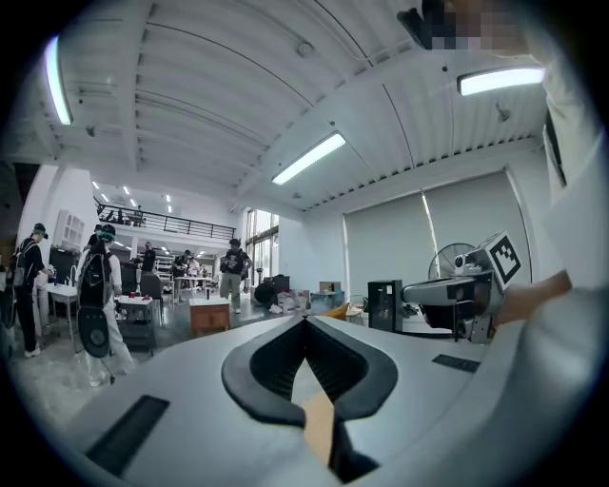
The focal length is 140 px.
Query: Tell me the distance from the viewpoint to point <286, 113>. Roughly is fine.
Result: Approx. 130 cm
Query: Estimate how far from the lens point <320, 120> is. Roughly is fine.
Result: Approx. 138 cm
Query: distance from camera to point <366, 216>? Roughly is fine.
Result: Approx. 297 cm
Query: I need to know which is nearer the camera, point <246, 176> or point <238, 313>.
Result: Point <246, 176>
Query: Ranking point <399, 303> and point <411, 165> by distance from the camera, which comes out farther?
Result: Point <411, 165>
